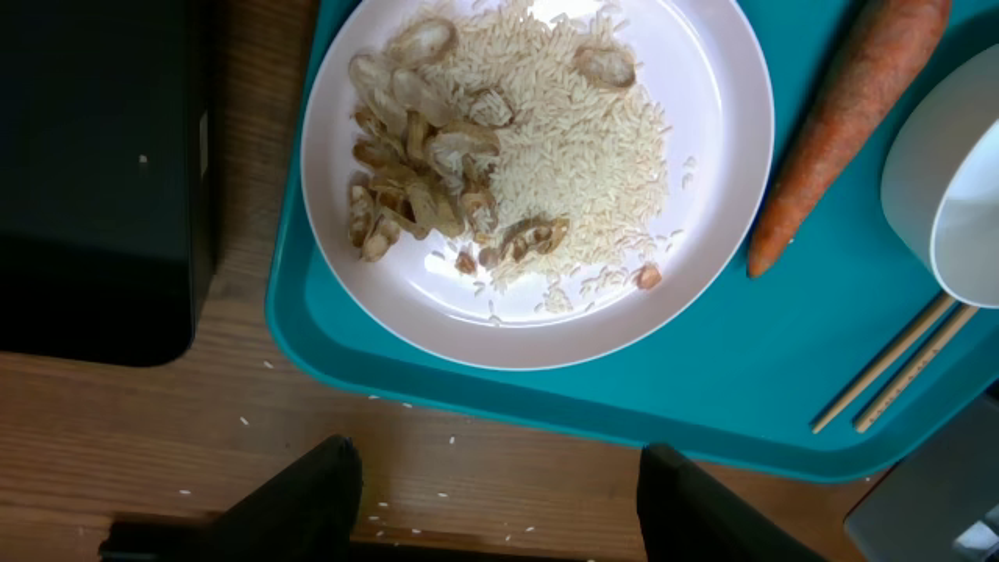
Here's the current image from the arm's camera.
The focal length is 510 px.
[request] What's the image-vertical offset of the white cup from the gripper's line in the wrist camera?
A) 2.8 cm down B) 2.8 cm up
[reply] B
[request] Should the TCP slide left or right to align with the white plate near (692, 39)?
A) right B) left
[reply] A
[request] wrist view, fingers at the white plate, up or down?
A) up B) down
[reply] A
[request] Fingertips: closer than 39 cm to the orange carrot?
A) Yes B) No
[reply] A
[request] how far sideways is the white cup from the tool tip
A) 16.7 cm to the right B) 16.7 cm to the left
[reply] A
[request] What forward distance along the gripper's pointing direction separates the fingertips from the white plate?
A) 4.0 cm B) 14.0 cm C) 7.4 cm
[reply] B
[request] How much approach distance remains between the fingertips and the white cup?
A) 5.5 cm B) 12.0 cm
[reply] B
